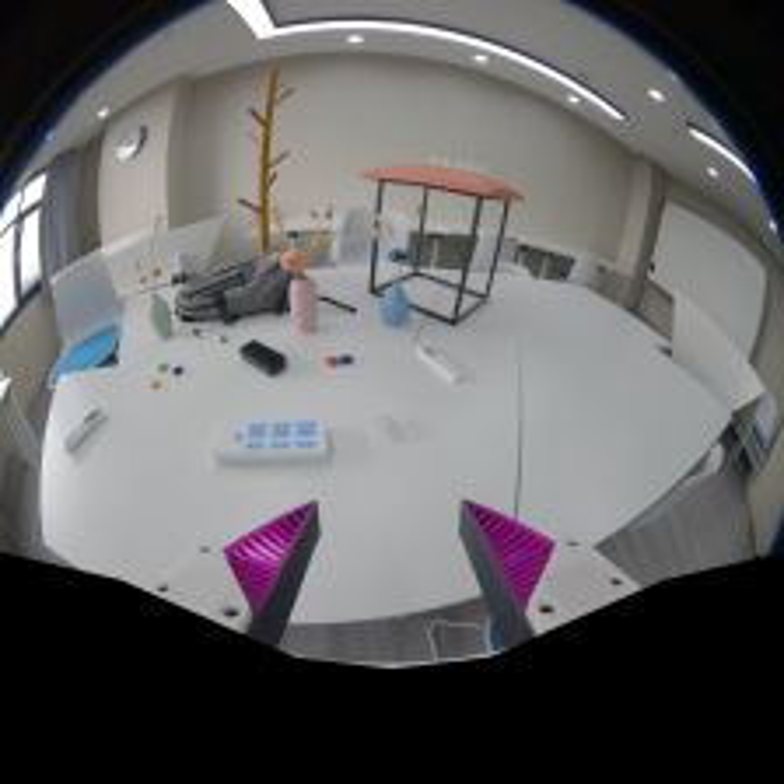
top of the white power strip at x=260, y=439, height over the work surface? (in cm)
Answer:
Its top is 3.1cm up.
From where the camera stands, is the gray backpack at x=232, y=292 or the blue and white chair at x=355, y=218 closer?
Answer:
That would be the gray backpack.
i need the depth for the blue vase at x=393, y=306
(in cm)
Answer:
Roughly 85.4cm.
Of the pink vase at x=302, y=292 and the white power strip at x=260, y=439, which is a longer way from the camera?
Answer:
That's the pink vase.
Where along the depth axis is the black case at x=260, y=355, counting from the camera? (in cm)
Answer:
Approximately 67.6cm.
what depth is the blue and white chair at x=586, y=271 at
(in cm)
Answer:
266.1cm.
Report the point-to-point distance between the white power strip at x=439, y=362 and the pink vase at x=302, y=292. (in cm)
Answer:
approx 39.7cm
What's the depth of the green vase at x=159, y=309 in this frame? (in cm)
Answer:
Depth: 70.3cm.
